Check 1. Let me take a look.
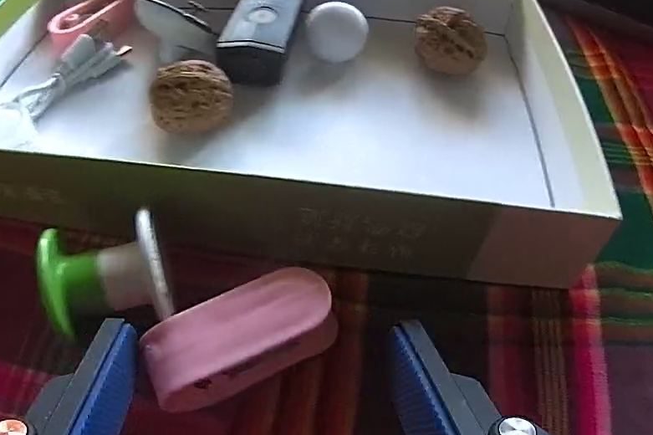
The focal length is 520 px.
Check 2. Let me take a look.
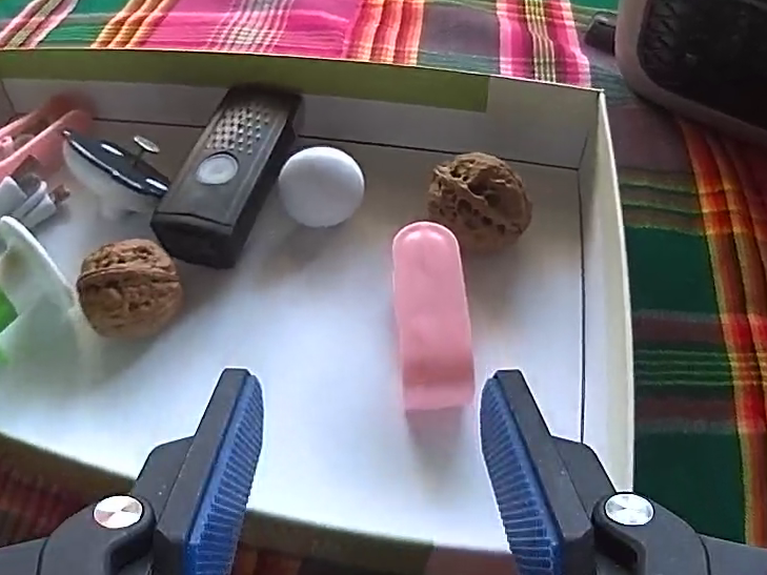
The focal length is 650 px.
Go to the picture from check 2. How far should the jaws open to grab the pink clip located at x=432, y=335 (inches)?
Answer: approx. 0.7 inches
